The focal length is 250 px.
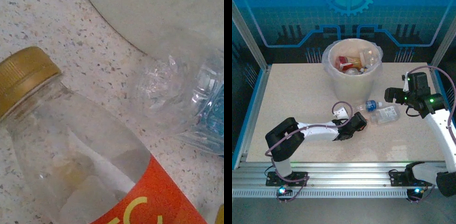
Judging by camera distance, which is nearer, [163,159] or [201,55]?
[201,55]

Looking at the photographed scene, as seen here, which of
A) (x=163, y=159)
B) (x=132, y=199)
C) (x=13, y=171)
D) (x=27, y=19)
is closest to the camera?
(x=132, y=199)

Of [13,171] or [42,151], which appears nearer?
[42,151]

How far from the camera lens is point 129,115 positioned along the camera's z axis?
18.0 cm

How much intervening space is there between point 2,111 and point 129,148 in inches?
2.24

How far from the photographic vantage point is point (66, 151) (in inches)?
4.15

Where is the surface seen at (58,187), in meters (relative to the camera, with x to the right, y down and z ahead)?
(-0.023, 0.032, 0.105)

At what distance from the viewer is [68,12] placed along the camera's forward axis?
17.1 cm

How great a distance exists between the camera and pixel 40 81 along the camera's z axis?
10.4 centimetres

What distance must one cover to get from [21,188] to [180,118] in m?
0.099

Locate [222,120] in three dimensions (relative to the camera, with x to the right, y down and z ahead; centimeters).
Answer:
(6.7, 0.6, 16.1)

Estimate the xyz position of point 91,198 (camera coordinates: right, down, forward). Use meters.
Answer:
(-0.008, 0.036, 0.102)

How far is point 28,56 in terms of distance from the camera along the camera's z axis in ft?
0.343

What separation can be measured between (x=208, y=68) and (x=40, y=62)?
9.4 cm

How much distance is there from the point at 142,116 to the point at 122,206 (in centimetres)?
7.9

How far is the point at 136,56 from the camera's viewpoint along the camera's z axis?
195 mm

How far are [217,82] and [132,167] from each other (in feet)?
0.261

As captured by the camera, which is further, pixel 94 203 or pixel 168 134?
pixel 168 134

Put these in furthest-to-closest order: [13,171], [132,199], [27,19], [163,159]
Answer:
[163,159]
[27,19]
[13,171]
[132,199]

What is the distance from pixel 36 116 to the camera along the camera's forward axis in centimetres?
10.7

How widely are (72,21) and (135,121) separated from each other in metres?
0.081

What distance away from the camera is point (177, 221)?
107 mm

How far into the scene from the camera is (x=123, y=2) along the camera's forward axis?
0.164 metres
